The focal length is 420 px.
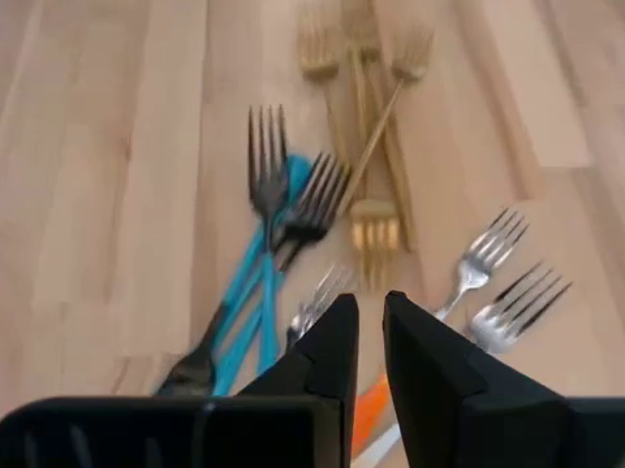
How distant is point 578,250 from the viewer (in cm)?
25.6

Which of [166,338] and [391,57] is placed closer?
[166,338]

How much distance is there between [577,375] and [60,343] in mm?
287

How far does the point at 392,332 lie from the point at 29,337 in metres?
0.23

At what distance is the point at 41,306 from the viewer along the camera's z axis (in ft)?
0.81

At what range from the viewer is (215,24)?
0.34 metres

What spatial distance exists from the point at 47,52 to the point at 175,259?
0.678 ft

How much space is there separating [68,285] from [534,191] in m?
0.30

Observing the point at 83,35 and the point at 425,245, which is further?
the point at 83,35

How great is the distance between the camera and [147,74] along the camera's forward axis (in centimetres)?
32.0

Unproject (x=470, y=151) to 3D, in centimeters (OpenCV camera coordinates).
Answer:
(11.0, -5.7, 28.7)

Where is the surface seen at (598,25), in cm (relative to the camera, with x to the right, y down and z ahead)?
(23.7, -17.4, 33.6)

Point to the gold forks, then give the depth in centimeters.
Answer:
(358, 76), 31.4 centimeters

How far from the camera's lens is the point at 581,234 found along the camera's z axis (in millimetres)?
260

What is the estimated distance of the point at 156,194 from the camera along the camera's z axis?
0.28 meters

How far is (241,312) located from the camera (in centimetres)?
24.3

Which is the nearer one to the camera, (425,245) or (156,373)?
(156,373)

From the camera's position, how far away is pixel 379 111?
11.93 inches
